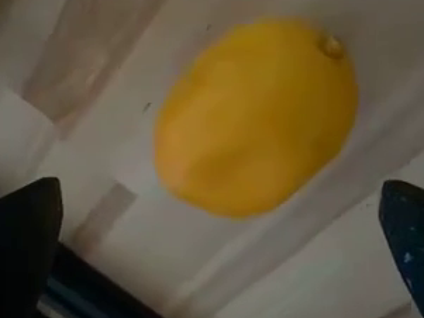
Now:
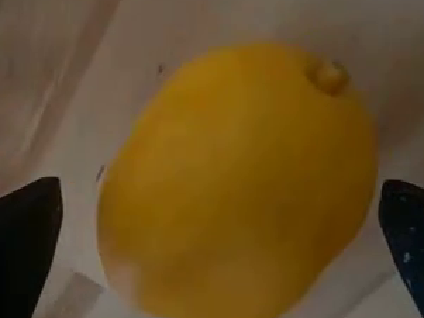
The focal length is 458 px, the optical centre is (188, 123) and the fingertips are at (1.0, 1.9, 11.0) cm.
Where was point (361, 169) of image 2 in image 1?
[348, 110]
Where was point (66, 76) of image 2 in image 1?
[133, 27]
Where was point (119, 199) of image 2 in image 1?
[172, 119]
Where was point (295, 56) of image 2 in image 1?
[308, 33]
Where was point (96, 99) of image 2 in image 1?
[153, 47]
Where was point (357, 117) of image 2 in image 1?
[348, 75]
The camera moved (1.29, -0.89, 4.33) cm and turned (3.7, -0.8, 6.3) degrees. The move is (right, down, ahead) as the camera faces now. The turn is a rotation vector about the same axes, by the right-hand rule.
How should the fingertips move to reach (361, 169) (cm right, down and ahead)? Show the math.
Match in image 1: (348, 110)
Lens distortion: small
Corrected for the turn = (348, 110) rotated by (-3.7, 0.8, -6.3) degrees = (354, 122)
Disparity in y = 122 − 169 = -47 px
Pixels from centre = 122 − 123 = -1 px
Depth = (focal length × move down − pixels from centre × move ahead) / disparity = (458 × (-0.89) − (-1) × 4.33) / (-47) = (-407.62 − (-4.33)) / (-47) = -403.29 / (-47) = 8.6 cm
Right of the camera = (x − centre x) × depth / focal length = (361 − 188) × 8.6 / 458 = 3.2 cm
Down from the camera = (y − centre y) × depth / focal length = (169 − 123) × 8.6 / 458 = 0.9 cm
Offset = (right, down, depth) − fingertips = (3.2, 0.9, 8.6) − (1.0, 1.9, 11.0) = (2.2, -1.0, -2.4) cm
Would the fingertips close on that exact spot? maybe
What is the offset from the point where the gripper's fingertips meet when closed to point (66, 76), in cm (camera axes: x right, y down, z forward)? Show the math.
Match in image 1: (133, 27)
Lens distortion: small
Corrected for the turn = (133, 27) rotated by (-3.7, 0.8, -6.3) degrees = (132, 64)
Disparity in x = 132 − 66 = 66 px
Pixels from centre = 132 − 188 = -56 px
Depth = (focal length × move right − pixels from centre × move ahead) / disparity = (458 × 1.29 − (-56) × 4.33) / 66 = (590.82 − (-242.48)) / 66 = 833.3 / 66 = 12.6 cm
Right of the camera = (x − centre x) × depth / focal length = (66 − 188) × 12.6 / 458 = -3.4 cm
Down from the camera = (y − centre y) × depth / focal length = (76 − 123) × 12.6 / 458 = -1.3 cm
Offset = (right, down, depth) − fingertips = (-3.4, -1.3, 12.6) − (1.0, 1.9, 11.0) = (-4.4, -3.2, 1.6) cm
Would the fingertips close on that exact spot? no
